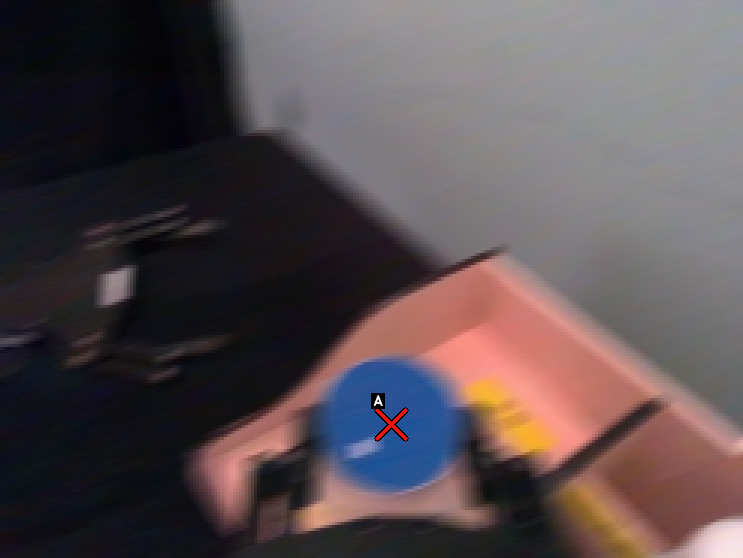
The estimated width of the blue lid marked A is 46 mm.
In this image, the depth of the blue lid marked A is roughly 145 mm.
